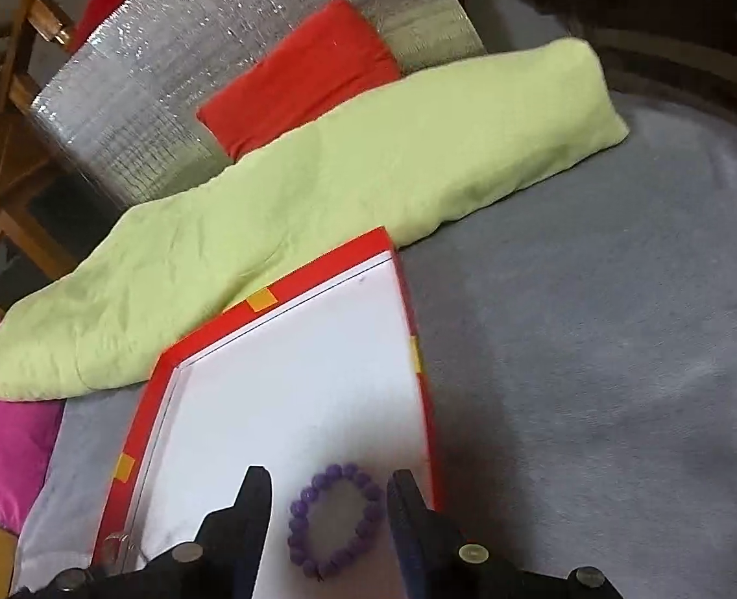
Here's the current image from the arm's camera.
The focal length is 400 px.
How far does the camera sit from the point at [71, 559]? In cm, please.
~25.0 centimeters

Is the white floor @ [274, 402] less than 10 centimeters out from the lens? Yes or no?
no

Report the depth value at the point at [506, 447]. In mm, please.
~171 millimeters

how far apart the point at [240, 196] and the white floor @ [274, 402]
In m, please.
~0.235 meters

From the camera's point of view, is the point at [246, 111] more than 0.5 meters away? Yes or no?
yes

